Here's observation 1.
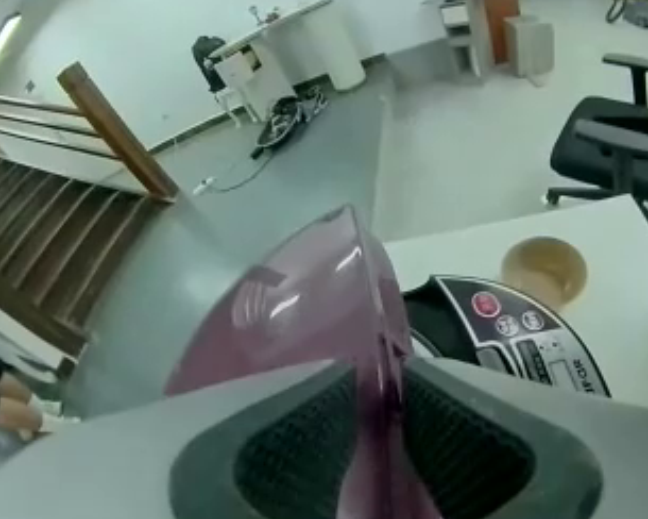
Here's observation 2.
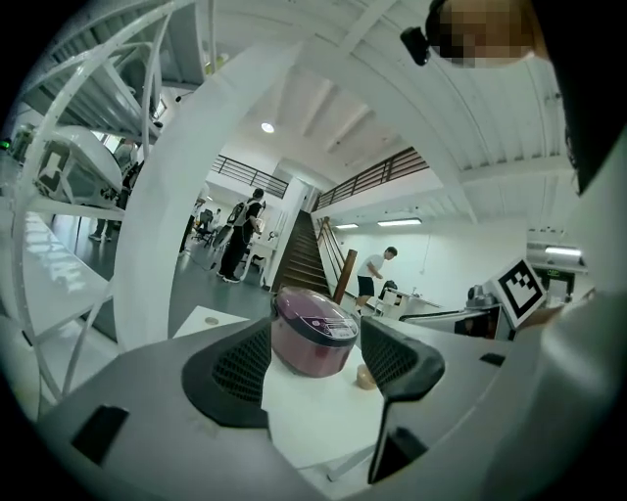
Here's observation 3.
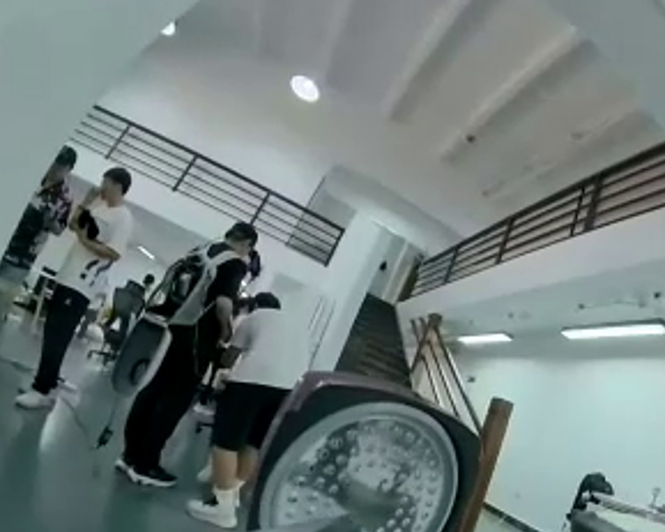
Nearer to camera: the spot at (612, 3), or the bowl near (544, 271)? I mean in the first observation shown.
The bowl near (544, 271).
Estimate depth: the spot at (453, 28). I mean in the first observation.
The spot at (453, 28) sits about 1.86 metres away.
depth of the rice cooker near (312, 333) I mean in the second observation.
0.35 metres or so.
